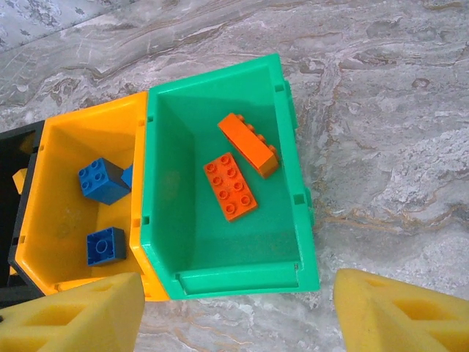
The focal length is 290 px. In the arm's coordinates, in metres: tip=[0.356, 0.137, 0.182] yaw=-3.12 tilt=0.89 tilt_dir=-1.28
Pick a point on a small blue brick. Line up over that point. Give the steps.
Small blue brick: pixel (105, 243)
Going straight down, the gripper lands at: (296, 291)
Gap right in the picture ~ -0.188 m
Gap up in the picture ~ 0.050 m
Picture right, in the arm's axes = (cos(yaw), sin(yaw)) = (cos(-3.12), sin(-3.12)) = (-1.000, -0.022)
Picture up, in the arm's axes = (-sin(yaw), cos(yaw)) = (0.022, -1.000)
Move = gap right * picture right + gap up * picture up = -0.188 * (-1.000, -0.022) + 0.050 * (0.022, -1.000) = (0.189, -0.046) m
New position = tip + move = (0.356, 0.137) + (0.189, -0.046) = (0.545, 0.091) m
Distance to move = sqrt(0.189**2 + (-0.046)**2) = 0.195 m
Lined up before the move (within 0.02 m)? 0.195 >= 0.02, so no
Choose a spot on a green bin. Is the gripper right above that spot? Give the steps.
Green bin: pixel (202, 256)
Going straight down, the gripper lands at: (296, 291)
Gap right in the picture ~ -0.088 m
Gap up in the picture ~ 0.035 m
Picture right, in the arm's axes = (cos(yaw), sin(yaw)) = (cos(-3.12), sin(-3.12)) = (-1.000, -0.022)
Picture up, in the arm's axes = (-sin(yaw), cos(yaw)) = (0.022, -1.000)
Move = gap right * picture right + gap up * picture up = -0.088 * (-1.000, -0.022) + 0.035 * (0.022, -1.000) = (0.089, -0.033) m
New position = tip + move = (0.356, 0.137) + (0.089, -0.033) = (0.445, 0.104) m
Distance to move = sqrt(0.089**2 + (-0.033)**2) = 0.095 m
Lined up (within 0.02 m)? 0.095 >= 0.02, so no
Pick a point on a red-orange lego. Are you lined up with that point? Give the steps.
Red-orange lego: pixel (237, 201)
Going straight down, the gripper lands at: (296, 291)
Gap right in the picture ~ -0.049 m
Gap up in the picture ~ 0.081 m
Picture right, in the arm's axes = (cos(yaw), sin(yaw)) = (cos(-3.12), sin(-3.12)) = (-1.000, -0.022)
Picture up, in the arm's axes = (-sin(yaw), cos(yaw)) = (0.022, -1.000)
Move = gap right * picture right + gap up * picture up = -0.049 * (-1.000, -0.022) + 0.081 * (0.022, -1.000) = (0.051, -0.080) m
New position = tip + move = (0.356, 0.137) + (0.051, -0.080) = (0.407, 0.057) m
Distance to move = sqrt(0.051**2 + (-0.080)**2) = 0.095 m
Lined up (within 0.02 m)? 0.095 >= 0.02, so no
